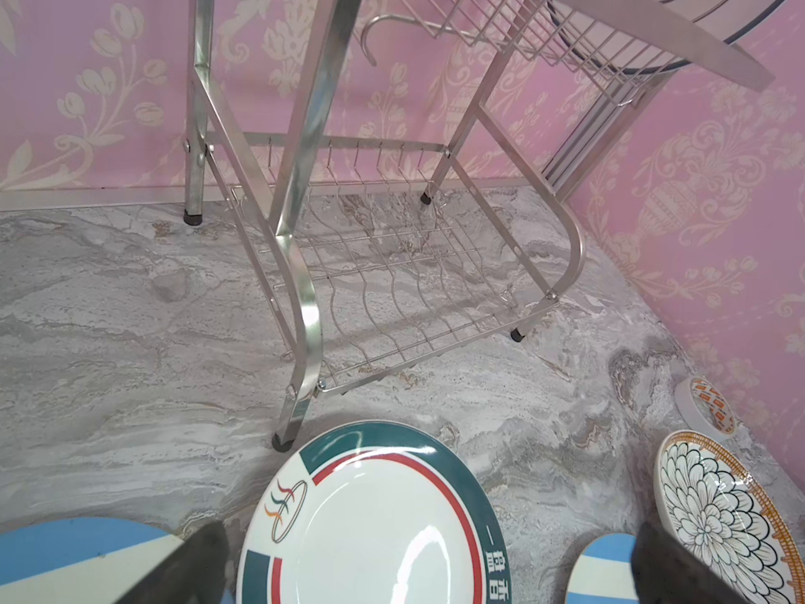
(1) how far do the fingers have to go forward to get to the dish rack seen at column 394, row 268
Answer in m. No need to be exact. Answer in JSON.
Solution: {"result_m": 0.41}
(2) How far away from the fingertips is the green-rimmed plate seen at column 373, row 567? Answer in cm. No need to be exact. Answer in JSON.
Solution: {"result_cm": 26}
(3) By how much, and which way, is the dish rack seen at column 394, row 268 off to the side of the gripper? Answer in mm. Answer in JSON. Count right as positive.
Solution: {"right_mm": -37}
